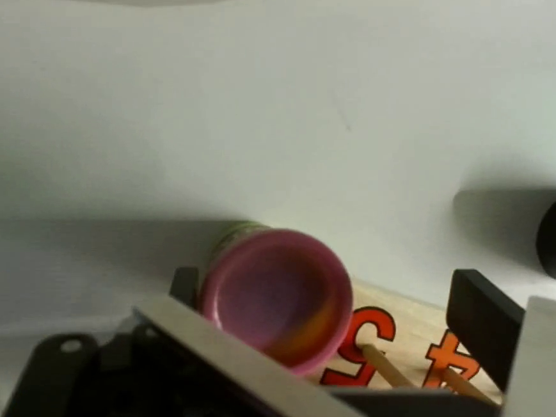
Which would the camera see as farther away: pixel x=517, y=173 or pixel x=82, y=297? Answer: pixel x=517, y=173
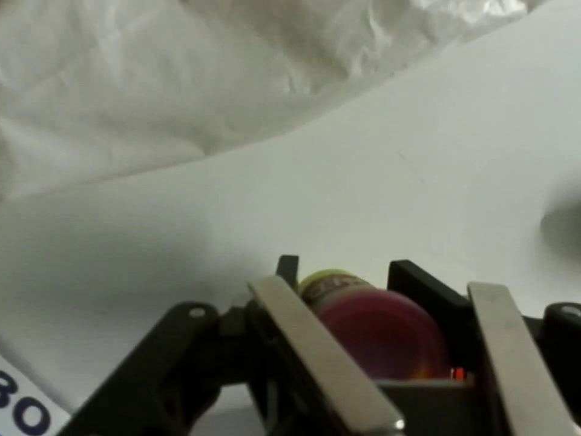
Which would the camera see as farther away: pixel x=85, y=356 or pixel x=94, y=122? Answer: pixel x=85, y=356
